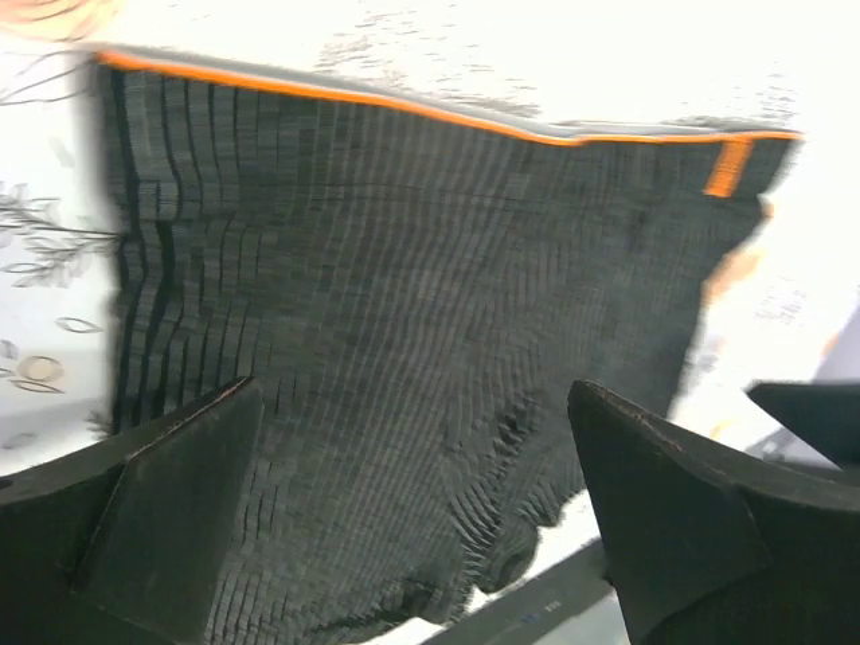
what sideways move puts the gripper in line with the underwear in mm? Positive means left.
+1
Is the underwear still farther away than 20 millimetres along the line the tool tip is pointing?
yes
